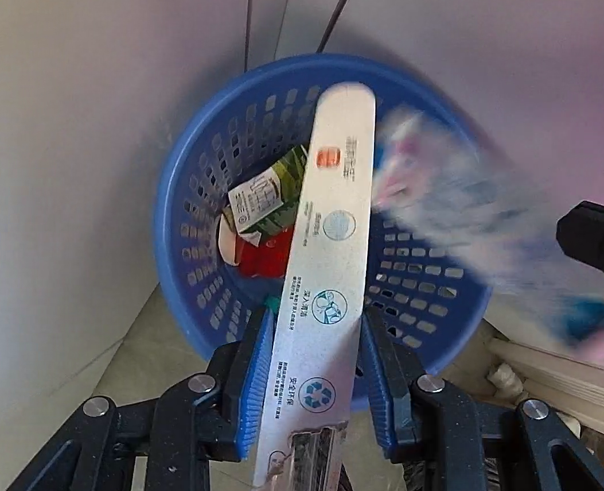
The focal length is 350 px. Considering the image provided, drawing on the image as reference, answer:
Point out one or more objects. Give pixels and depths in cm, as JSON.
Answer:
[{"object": "green-and-white carton", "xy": [265, 197], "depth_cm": 38.2}, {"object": "long white toothbrush package", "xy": [330, 255], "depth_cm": 12.4}]

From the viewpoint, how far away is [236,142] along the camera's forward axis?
0.960 feet

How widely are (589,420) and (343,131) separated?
0.94 metres

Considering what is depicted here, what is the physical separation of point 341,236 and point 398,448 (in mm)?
78

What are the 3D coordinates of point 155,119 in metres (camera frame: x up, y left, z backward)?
(0.082, 0.098, -0.210)

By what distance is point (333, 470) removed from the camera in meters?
0.09

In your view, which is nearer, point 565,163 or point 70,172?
point 70,172

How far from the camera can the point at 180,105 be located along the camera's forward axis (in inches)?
9.12

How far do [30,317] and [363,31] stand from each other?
0.33 metres

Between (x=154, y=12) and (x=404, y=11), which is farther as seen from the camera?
(x=404, y=11)

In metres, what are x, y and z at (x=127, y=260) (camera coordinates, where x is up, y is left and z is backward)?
(-0.018, 0.196, -0.364)

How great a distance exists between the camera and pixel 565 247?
0.351 ft

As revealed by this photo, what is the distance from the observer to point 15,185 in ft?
0.37

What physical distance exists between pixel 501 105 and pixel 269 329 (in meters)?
0.22

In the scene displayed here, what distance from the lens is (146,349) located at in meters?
0.70

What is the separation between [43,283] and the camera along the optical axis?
0.628ft

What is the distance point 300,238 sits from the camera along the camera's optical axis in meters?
0.13

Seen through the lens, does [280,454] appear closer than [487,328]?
Yes
